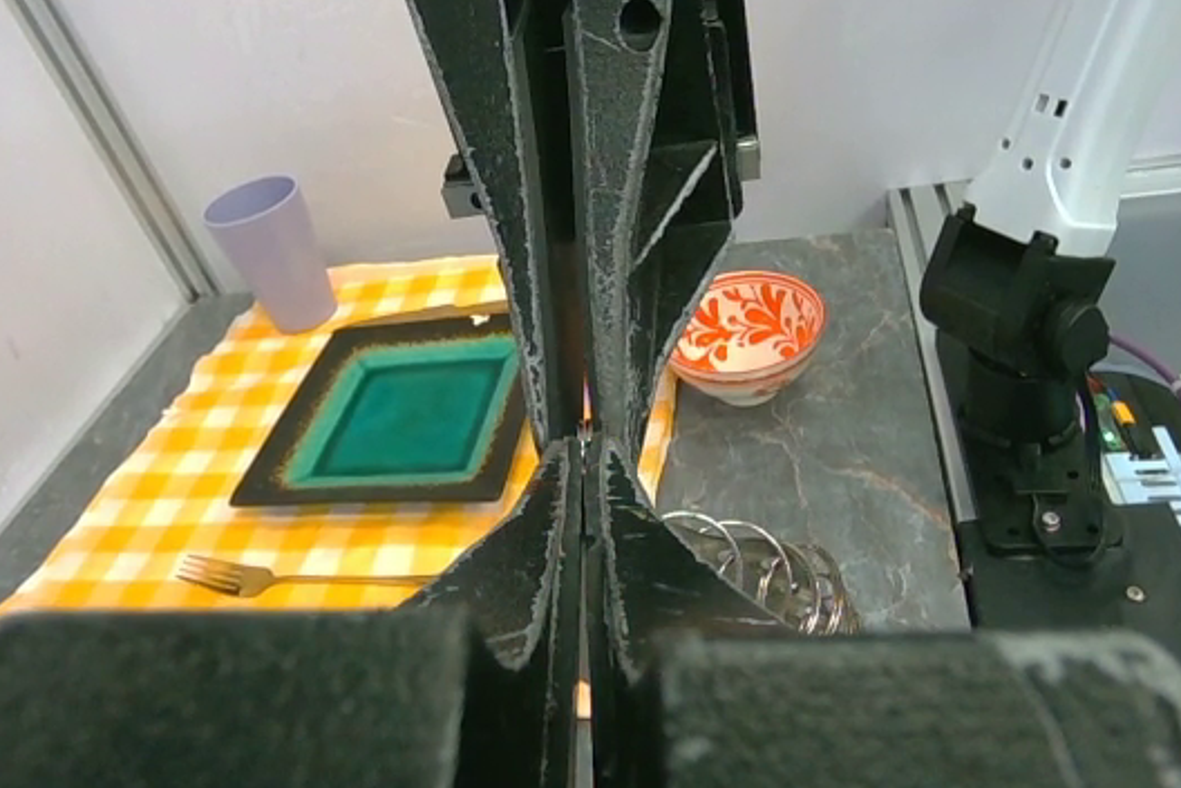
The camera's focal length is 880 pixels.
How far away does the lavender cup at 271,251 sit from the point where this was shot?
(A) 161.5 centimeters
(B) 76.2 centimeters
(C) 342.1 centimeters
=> B
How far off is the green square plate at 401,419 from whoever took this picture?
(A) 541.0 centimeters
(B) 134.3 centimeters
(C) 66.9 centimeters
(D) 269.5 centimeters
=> C
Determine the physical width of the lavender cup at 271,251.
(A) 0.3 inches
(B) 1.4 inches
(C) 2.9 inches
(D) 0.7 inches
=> C
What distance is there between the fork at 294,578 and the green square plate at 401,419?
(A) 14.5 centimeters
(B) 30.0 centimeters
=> A
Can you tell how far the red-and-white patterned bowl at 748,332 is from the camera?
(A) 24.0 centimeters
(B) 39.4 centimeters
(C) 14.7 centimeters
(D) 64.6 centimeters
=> D
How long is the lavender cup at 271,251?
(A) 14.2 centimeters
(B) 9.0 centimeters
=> A
